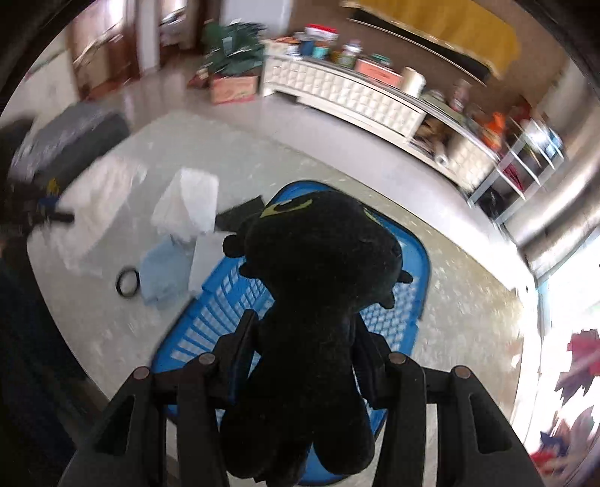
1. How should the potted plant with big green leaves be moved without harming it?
Lift it by its container, keeping it upright.
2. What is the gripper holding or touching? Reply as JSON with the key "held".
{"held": "black plush toy"}
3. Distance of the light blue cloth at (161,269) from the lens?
28.6 centimeters from the camera.
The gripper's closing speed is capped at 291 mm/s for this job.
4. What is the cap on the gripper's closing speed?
291 mm/s
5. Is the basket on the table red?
No, it's blue.
